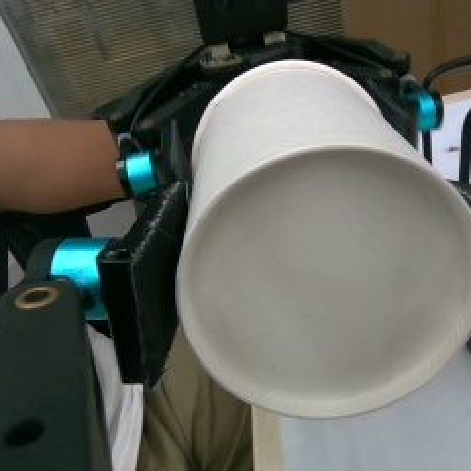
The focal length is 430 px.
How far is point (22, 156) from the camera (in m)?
0.368
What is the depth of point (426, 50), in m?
1.766
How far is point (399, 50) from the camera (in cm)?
177.3
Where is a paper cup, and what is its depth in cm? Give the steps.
Position in the image: (332, 267)
Endpoints: (197, 354), (414, 152)
Apparent size = √((414 − 197)² + (354 − 152)²) = 296 px
Real size ≈ 5.7 cm
Depth = focal length × real size / apparent size = 430 × 5.7 / 296 = 8.3 cm
